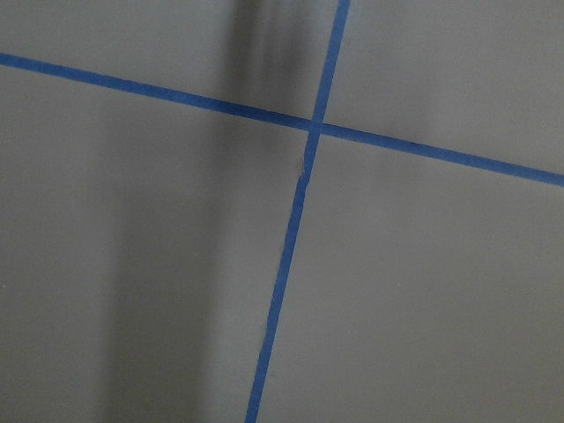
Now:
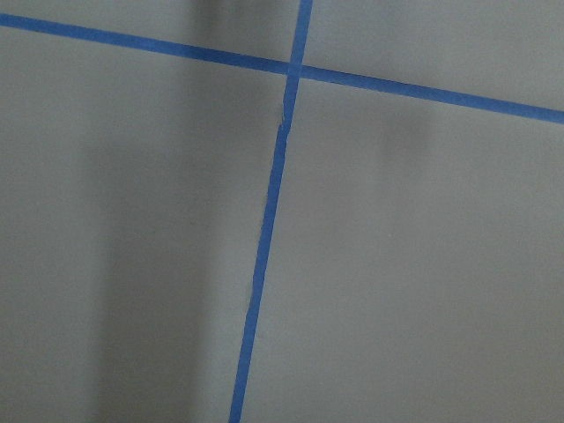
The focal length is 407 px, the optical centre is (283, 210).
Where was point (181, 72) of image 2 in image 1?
[210, 124]
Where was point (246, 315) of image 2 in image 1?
[259, 354]
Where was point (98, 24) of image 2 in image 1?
[135, 76]
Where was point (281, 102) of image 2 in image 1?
[302, 156]
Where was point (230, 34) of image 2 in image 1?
[257, 92]
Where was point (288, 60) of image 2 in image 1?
[310, 118]
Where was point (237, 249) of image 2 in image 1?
[254, 292]
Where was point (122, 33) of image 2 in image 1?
[156, 86]
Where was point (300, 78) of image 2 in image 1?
[321, 135]
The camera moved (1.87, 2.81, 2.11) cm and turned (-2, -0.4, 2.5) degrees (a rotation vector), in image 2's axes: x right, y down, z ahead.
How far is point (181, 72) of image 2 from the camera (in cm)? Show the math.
In image 1: (210, 124)
Lens distortion: small
Without the rotation = (210, 124) rotated by (2, 0.4, -2.5) degrees = (208, 112)
Disparity in y = 112 - 72 = 40 px
Pixels from centre = 112 - 210 = -98 px
Depth = (focal length * move down - pixels from centre * move ahead) / disparity = (407 * 2.81 - (-98) * 2.11) / 40 = (1143.67 - (-206.78)) / 40 = 1350.45 / 40 = 33.8 cm
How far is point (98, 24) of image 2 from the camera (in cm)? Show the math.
In image 1: (135, 76)
Lens distortion: small
Without the rotation = (135, 76) rotated by (2, 0.4, -2.5) degrees = (130, 67)
Disparity in y = 67 - 24 = 43 px
Pixels from centre = 67 - 210 = -143 px
Depth = (focal length * move down - pixels from centre * move ahead) / disparity = (407 * 2.81 - (-143) * 2.11) / 43 = (1143.67 - (-301.73)) / 43 = 1445.4 / 43 = 33.6 cm
